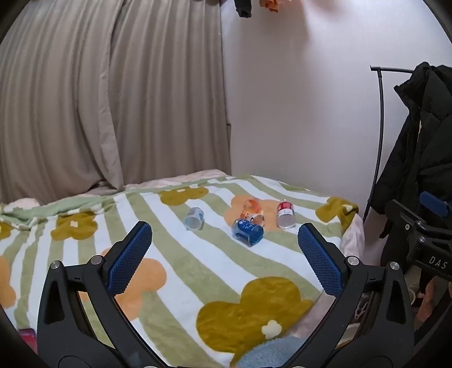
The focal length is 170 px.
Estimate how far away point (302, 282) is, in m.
0.323
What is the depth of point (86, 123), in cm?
75.4
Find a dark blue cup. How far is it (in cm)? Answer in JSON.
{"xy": [247, 230], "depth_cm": 48.9}
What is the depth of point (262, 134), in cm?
118.9
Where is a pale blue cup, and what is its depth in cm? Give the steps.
Position in the image: (194, 218)
Endpoints: (185, 218), (204, 218)
Span in the image = 204 - 185 = 19 px
True span ≈ 6.5 cm
Distance from the camera = focal length * true span / span in the image = 170 * 6.5 / 19 = 58.2 cm
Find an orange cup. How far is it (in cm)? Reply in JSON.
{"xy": [253, 211], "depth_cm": 61.4}
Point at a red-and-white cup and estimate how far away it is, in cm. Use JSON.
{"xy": [286, 214], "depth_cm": 55.0}
